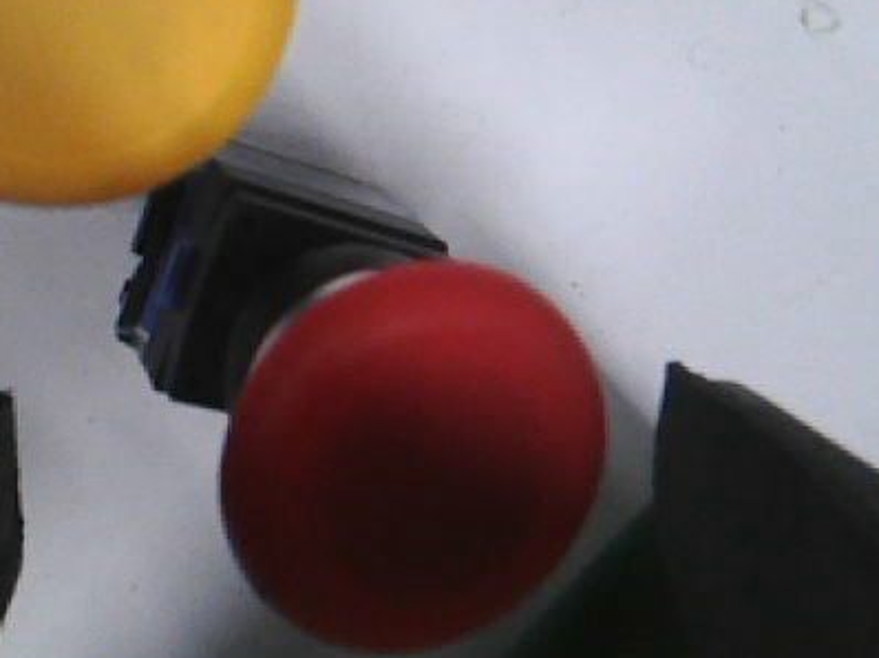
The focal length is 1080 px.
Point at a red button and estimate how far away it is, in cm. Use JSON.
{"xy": [411, 460], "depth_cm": 10.0}
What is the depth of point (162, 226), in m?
0.155
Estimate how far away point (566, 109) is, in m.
0.183
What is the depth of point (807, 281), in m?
0.208
